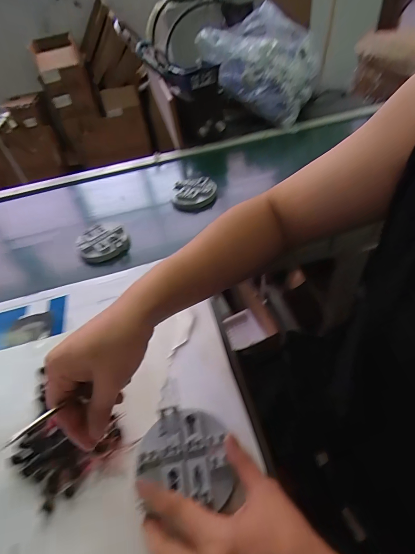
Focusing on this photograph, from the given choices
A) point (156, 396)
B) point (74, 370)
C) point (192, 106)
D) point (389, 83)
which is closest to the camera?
point (74, 370)

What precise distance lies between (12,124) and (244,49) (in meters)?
1.04

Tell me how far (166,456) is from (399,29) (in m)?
1.87

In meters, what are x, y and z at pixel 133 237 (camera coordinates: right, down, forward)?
(-0.249, -0.134, 1.020)

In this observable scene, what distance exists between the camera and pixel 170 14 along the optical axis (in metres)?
0.92

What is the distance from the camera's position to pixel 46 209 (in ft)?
2.75

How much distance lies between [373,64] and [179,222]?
0.95 m

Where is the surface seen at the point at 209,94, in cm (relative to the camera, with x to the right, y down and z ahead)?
(0.6, -49.3, 82.1)

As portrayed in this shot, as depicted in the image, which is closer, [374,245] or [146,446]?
[146,446]

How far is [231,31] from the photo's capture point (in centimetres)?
96.9

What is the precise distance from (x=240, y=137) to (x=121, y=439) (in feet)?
2.62

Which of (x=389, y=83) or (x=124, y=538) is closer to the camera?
(x=124, y=538)

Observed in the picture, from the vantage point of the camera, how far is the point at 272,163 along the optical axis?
2.972ft

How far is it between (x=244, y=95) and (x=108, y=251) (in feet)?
2.13

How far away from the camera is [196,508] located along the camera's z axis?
0.786 feet

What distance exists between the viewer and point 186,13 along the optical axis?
3.356 feet

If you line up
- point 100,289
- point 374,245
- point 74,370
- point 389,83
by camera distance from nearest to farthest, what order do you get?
point 74,370
point 100,289
point 374,245
point 389,83

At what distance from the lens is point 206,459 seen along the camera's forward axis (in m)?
0.30

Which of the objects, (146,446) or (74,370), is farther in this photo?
(146,446)

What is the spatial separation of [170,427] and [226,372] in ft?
0.31

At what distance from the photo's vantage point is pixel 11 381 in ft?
1.36

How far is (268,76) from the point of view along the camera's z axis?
85.1 cm

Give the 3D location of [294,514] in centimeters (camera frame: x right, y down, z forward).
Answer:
(7.0, 18.9, 24.2)
